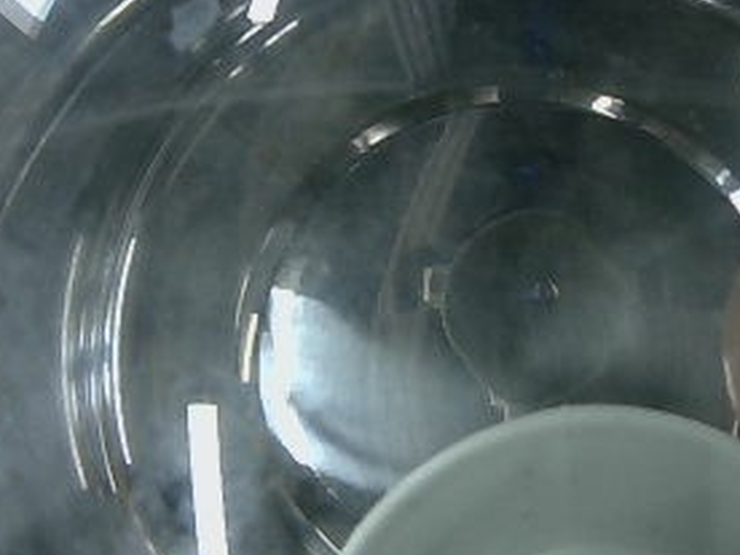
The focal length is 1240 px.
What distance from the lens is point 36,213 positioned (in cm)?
22.4

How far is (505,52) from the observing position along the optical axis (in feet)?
0.804

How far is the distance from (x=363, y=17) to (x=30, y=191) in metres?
0.067

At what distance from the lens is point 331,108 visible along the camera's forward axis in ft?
0.816

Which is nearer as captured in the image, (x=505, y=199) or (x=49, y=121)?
(x=49, y=121)

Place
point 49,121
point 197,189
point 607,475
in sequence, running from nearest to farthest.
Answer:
point 607,475, point 49,121, point 197,189

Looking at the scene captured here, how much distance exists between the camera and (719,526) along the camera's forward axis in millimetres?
148

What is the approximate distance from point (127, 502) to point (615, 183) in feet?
0.387

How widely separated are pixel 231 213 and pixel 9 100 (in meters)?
0.058

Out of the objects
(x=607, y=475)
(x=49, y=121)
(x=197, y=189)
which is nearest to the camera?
(x=607, y=475)

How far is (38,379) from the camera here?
0.236 m

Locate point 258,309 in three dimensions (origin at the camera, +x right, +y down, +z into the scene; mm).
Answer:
(-23, 6, 262)

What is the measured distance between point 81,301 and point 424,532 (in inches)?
4.27

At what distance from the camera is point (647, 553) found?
0.144 m

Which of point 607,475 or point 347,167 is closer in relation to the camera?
point 607,475

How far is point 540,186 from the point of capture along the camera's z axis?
26.2 centimetres

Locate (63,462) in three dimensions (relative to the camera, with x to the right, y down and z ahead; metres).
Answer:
(-0.057, 0.034, 0.242)

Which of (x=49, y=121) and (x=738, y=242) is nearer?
(x=49, y=121)

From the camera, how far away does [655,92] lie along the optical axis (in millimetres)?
248

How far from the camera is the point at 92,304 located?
0.793ft

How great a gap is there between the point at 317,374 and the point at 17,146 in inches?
3.30

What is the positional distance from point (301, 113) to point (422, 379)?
0.213 ft

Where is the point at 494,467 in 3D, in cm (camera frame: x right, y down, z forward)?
(1.5, 2.3, 15.4)
